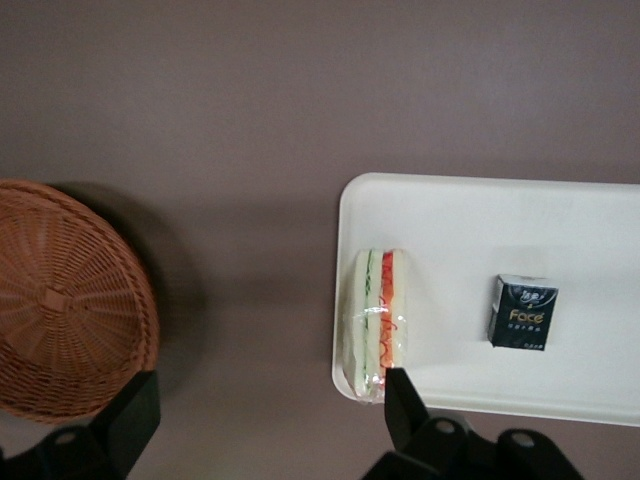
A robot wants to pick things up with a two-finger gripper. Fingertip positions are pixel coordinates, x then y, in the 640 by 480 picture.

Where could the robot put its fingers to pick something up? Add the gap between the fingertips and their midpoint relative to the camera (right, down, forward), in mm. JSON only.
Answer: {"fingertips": [[334, 328], [416, 331]], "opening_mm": 86, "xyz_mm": [56, 90, 411]}

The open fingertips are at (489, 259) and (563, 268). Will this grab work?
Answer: No

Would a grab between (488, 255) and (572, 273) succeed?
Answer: No

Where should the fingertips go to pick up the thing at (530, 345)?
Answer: [[476, 300], [557, 317]]

